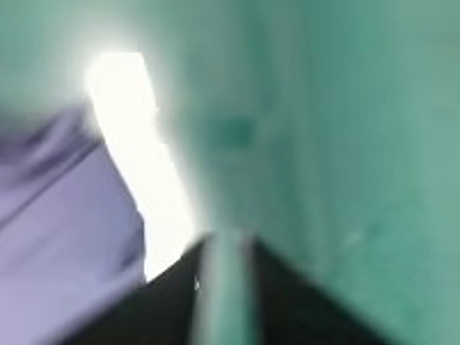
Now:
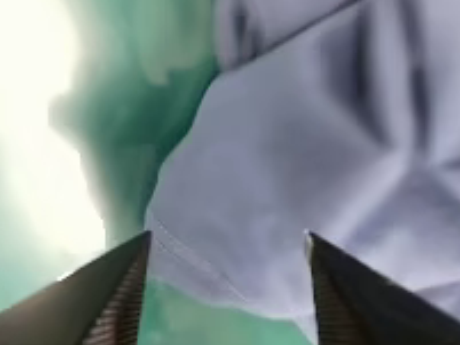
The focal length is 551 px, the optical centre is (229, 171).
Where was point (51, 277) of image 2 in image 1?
[219, 252]
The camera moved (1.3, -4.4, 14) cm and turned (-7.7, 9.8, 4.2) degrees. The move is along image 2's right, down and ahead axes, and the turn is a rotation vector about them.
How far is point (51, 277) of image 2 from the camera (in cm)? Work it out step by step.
Same point in image 1: (219, 252)
Lens distortion: small
Without the rotation = (219, 252) rotated by (7.7, -9.8, -4.2) degrees = (127, 182)
Disparity in y = 182 - 277 = -95 px
Pixels from centre = 182 - 171 = 11 px
Depth = (focal length · move down - pixels from centre · move ahead) / disparity = (551 · (-4.4) - 11 · 14) / (-95) = (-2424.4 - 154) / (-95) = -2578.4 / (-95) = 27.1 cm
